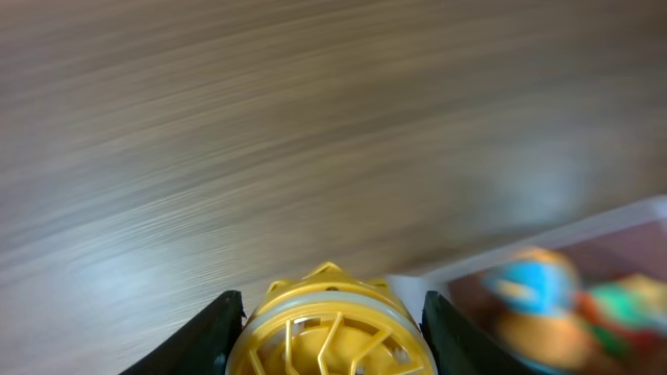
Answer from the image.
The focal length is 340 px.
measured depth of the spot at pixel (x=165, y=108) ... 0.310 meters
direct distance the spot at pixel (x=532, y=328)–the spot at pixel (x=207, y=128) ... 0.311 meters
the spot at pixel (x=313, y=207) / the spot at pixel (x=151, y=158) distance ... 0.150 meters
